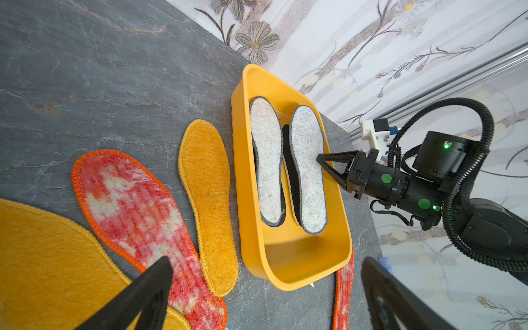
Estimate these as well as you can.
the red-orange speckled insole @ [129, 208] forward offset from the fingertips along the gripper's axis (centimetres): 9
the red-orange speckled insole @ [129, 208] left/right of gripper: left
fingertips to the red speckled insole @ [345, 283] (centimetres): 43
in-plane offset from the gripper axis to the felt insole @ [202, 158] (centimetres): 10 left; 3 down
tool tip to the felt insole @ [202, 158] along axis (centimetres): 19
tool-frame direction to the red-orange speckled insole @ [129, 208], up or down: down
